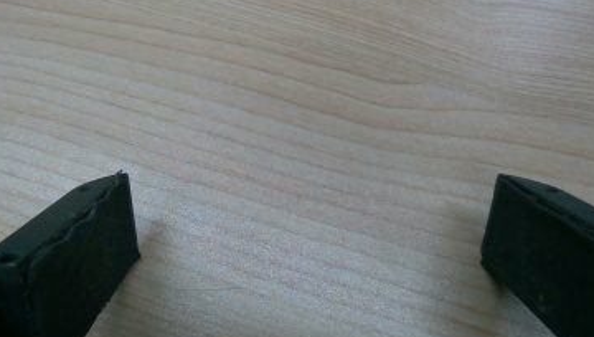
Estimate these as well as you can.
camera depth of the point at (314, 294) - 94 mm
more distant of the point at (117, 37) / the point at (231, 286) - the point at (117, 37)
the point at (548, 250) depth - 73 mm
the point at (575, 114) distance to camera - 123 mm
